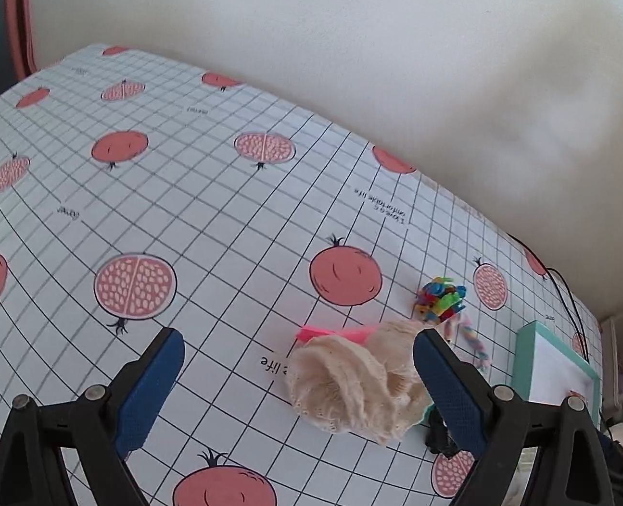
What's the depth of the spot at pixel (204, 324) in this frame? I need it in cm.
21 cm.
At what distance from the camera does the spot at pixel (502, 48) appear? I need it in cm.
27 cm.
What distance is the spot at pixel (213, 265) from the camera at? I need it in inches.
9 in.
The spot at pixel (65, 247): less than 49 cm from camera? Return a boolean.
True
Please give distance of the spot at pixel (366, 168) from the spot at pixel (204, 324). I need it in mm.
269 mm.
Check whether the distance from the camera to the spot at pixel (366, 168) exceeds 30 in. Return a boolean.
False
